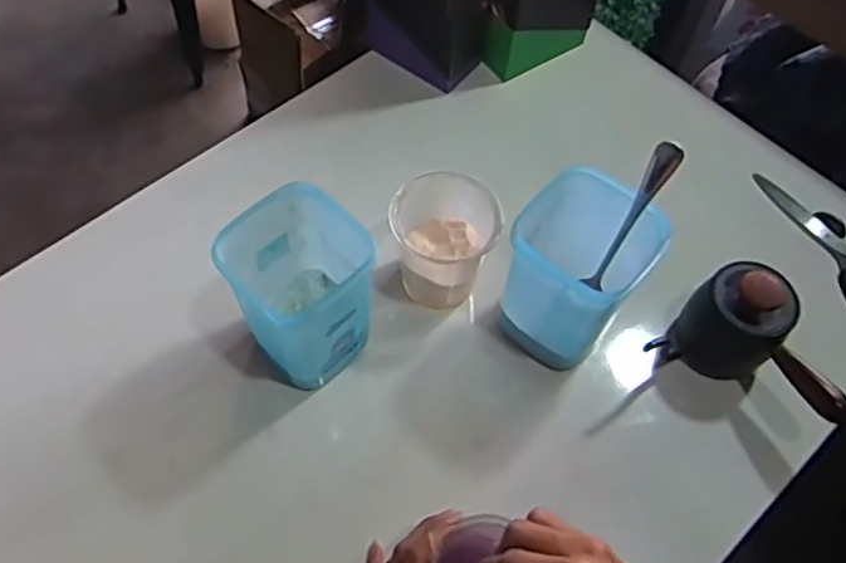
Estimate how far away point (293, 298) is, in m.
0.53
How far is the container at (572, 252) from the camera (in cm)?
59.6
